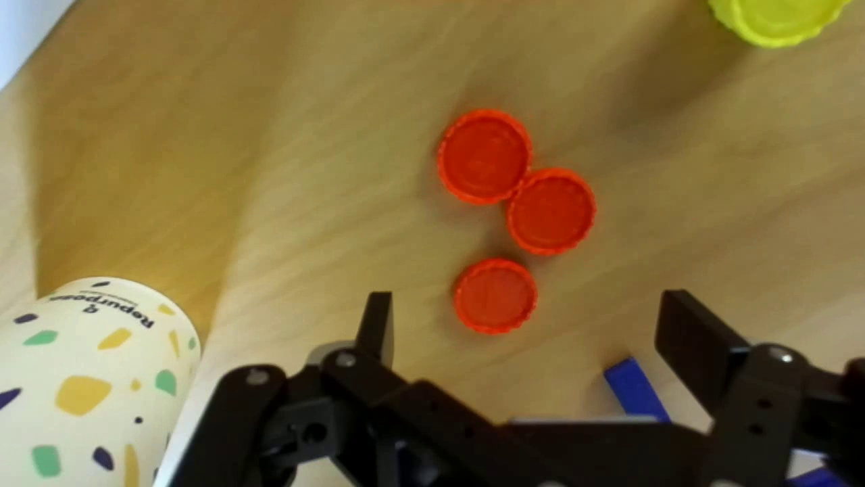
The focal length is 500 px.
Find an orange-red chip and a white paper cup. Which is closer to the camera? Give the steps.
Orange-red chip: at (497, 291), depth ≈ 18.9 cm
White paper cup: at (100, 349), depth ≈ 14.9 cm
Depths: 14.9 < 18.9
Closer: white paper cup
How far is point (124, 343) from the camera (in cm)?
15.6
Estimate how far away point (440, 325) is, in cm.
20.1
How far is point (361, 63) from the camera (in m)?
0.154
